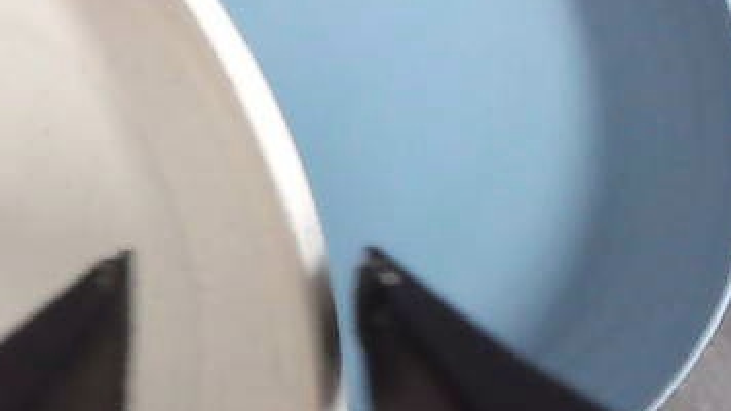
### from the fingertips, is the light blue plate near x=483, y=9 under 70mm away
Yes or no?
No

